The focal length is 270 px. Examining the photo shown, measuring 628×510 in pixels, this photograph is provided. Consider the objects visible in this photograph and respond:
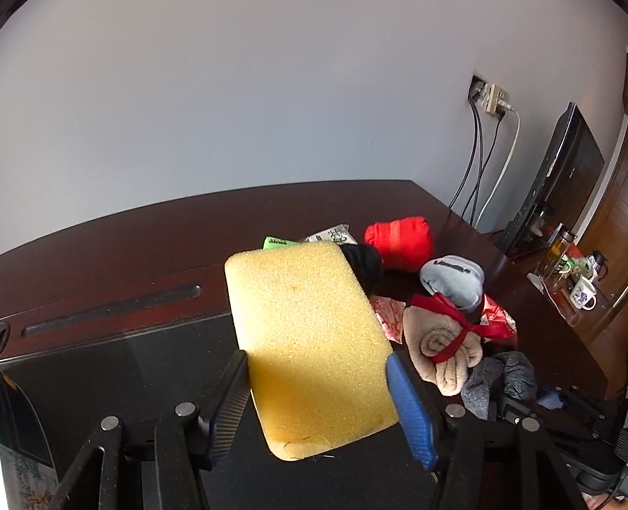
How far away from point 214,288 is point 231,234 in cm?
9.4

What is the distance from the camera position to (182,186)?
15.34 inches

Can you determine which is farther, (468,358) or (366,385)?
(468,358)

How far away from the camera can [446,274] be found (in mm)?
262

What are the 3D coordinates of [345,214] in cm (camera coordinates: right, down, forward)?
(4.8, -6.2, 40.5)

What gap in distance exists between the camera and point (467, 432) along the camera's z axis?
0.054 m

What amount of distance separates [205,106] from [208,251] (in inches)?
8.68

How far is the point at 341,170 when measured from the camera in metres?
0.503

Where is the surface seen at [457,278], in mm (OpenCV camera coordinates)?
(149, 21, 254)

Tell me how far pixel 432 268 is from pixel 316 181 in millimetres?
296

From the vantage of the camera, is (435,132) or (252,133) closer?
(252,133)

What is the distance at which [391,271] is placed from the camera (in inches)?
12.20

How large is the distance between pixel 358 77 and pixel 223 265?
0.381 meters

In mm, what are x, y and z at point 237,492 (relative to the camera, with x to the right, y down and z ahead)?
(-49, 146, 115)

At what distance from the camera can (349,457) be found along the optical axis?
0.474 ft

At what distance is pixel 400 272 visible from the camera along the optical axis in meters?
0.311

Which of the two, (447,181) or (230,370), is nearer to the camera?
(230,370)

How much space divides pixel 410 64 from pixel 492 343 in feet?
1.626

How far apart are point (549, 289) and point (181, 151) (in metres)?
1.139

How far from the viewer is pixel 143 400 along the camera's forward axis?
0.500 feet

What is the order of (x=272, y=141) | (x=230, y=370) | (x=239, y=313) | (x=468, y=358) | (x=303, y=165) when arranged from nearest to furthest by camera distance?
(x=230, y=370), (x=239, y=313), (x=468, y=358), (x=272, y=141), (x=303, y=165)

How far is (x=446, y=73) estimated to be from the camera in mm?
437

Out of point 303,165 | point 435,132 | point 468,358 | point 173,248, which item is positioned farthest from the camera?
point 435,132
